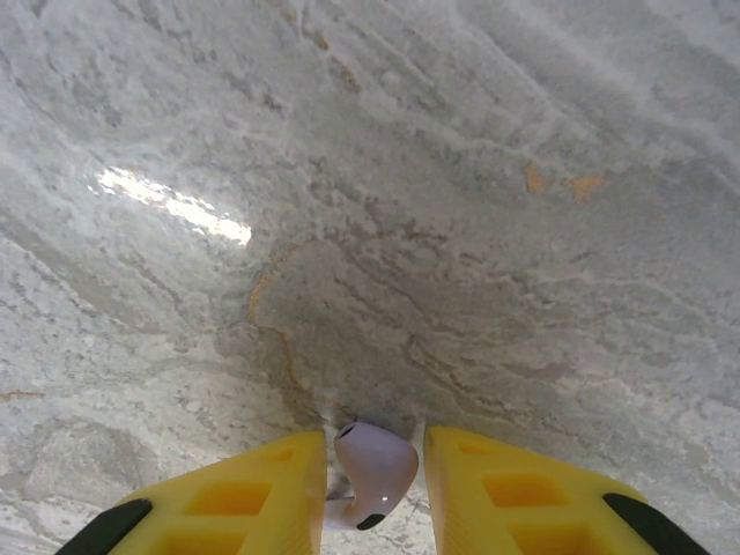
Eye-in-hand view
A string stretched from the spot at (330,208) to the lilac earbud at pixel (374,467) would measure 50mm.
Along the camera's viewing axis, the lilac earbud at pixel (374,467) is 86mm out.
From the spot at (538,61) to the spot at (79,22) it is 63mm.
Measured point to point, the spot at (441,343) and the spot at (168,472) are 69mm apart.
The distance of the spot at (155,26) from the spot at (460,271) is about 57mm.
